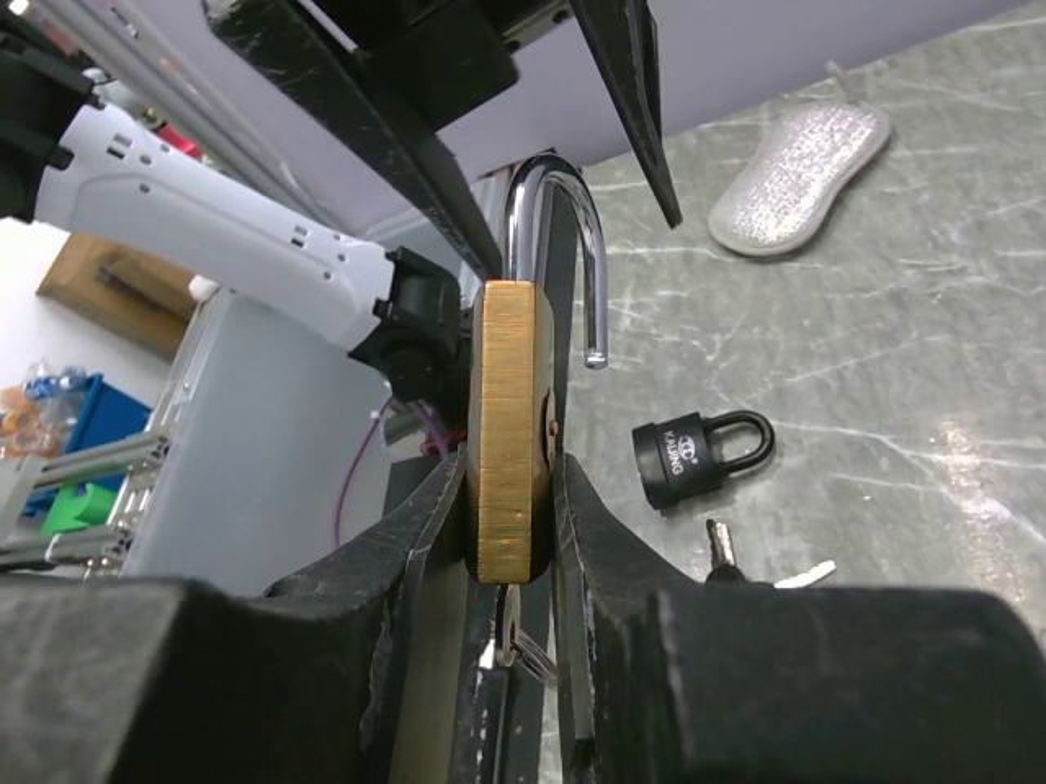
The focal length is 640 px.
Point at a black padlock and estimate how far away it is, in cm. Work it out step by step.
Pixel: (677, 461)
Edges: (693, 413), (718, 489)
Size in pixels = √((718 − 693)² + (489 − 413)²) = 80 px
Physical size ≈ 5.2 cm
Depth = focal length × physical size ÷ size in pixels = 640 × 5.2 ÷ 80 = 41.6 cm
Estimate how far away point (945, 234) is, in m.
0.43
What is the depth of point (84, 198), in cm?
34.6
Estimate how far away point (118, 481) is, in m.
0.83
